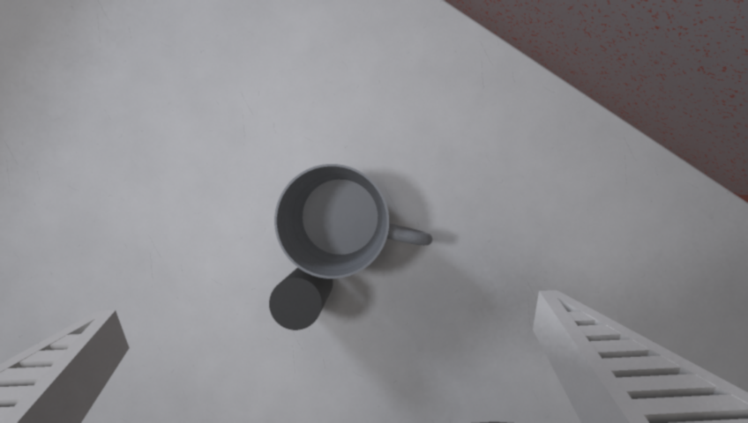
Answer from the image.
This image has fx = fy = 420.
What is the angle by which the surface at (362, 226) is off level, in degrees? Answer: 0°
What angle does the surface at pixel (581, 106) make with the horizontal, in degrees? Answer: 0°
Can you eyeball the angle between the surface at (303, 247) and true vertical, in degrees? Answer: 5°
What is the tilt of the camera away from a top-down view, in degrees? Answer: 2°
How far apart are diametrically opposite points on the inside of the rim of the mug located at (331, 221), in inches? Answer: 3.2 in
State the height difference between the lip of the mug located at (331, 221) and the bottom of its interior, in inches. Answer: 2.9 in
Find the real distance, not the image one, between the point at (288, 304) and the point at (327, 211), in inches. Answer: 4.1 in
